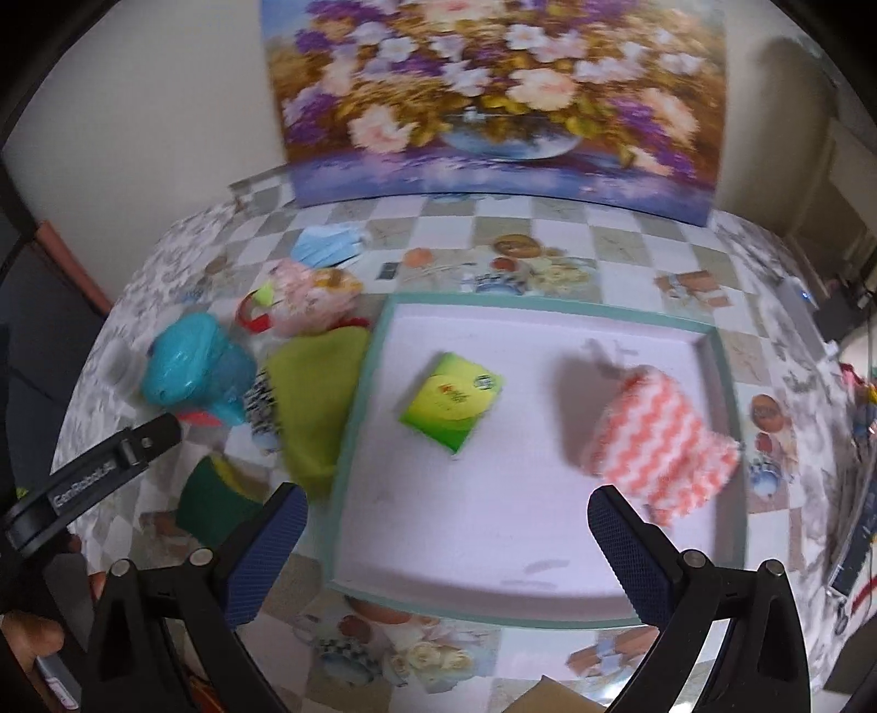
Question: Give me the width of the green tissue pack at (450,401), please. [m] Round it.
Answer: 0.05 m

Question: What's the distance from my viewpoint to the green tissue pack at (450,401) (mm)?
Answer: 228 mm

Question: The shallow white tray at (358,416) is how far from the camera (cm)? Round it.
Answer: 24 cm

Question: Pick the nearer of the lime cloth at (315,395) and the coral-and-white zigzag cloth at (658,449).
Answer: the coral-and-white zigzag cloth

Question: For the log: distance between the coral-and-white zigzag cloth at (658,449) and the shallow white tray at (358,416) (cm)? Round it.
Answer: 20 cm

